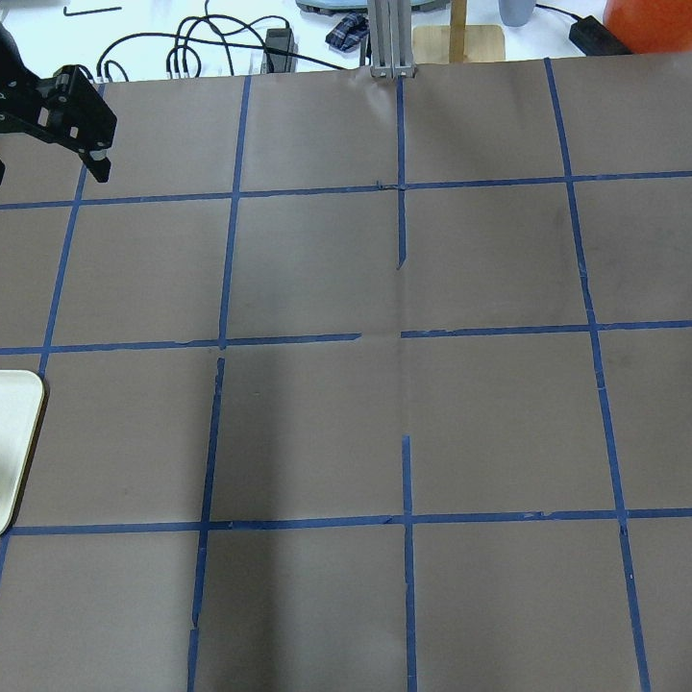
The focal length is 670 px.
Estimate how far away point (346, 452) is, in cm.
82.6
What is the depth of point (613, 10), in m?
1.14
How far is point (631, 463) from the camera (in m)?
0.80
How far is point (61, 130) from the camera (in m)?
0.50
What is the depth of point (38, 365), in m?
0.89
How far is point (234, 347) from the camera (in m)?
0.90
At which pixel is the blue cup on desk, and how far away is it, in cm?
(513, 12), 118.0 cm
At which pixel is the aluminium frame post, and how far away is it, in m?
(390, 21), 0.973 m
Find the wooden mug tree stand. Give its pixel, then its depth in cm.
(460, 41), 114.3 cm
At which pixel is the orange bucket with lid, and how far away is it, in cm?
(646, 27), 110.0 cm
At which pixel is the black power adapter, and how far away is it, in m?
(280, 55), 1.176 m
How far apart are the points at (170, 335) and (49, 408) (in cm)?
17.6
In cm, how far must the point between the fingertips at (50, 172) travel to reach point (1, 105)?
9.4
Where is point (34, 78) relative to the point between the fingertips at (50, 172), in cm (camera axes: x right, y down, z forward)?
3.5, -4.3, -9.1
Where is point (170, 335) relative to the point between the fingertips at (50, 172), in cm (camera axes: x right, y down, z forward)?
-1.1, 13.2, 34.2
